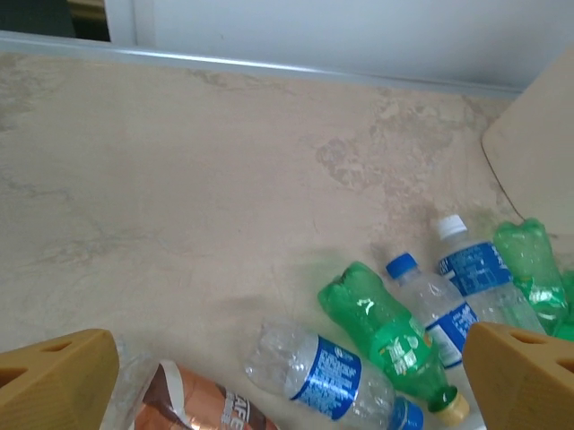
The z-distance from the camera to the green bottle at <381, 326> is 306 millimeters.
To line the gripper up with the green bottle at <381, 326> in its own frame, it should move 84 millimeters right and 152 millimeters down.
